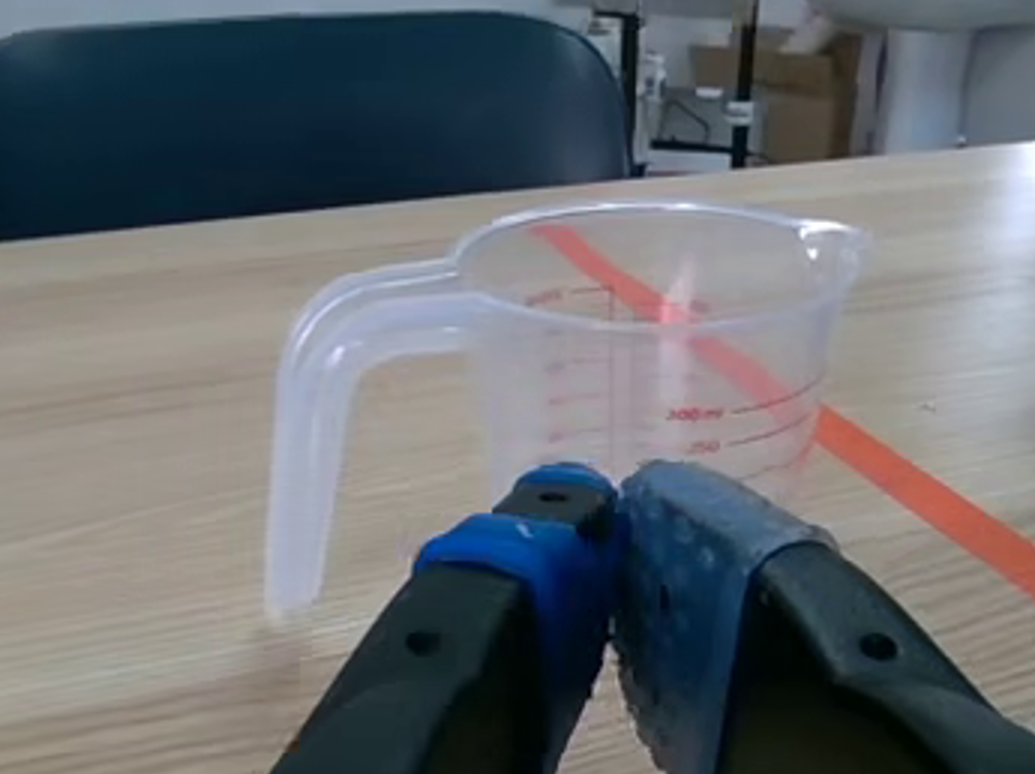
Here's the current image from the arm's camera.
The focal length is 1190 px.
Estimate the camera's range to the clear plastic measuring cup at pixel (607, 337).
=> 24.7 cm.
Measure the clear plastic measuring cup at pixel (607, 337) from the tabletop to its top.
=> 8.7 cm.
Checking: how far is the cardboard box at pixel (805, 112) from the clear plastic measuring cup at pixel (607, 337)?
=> 222.2 cm.
